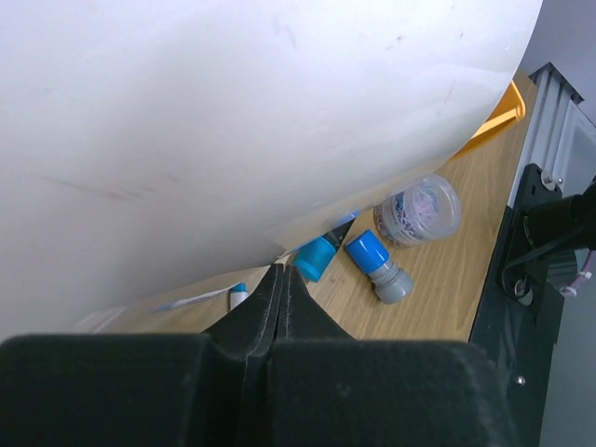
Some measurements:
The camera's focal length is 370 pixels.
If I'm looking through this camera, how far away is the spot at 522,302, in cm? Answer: 41.7 cm
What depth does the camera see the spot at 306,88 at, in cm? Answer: 7.5 cm
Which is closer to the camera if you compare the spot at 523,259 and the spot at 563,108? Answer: The spot at 523,259
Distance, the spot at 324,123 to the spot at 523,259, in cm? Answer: 43.3 cm
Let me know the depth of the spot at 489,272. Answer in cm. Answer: 41.2 cm
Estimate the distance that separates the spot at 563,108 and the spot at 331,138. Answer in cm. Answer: 67.3 cm
